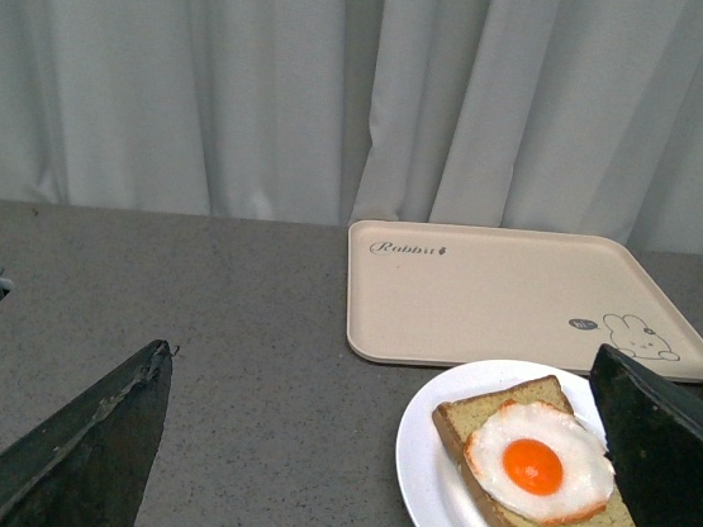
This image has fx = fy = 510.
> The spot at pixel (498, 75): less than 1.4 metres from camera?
Yes.
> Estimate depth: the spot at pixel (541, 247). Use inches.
It's 27.8 inches away.
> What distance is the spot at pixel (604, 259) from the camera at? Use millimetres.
It's roughly 696 millimetres from the lens.
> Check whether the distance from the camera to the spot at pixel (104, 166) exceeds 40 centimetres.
Yes.
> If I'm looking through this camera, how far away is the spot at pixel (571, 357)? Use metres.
I'd estimate 0.520 metres.
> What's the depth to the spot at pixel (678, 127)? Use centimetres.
About 64.5 centimetres from the camera.
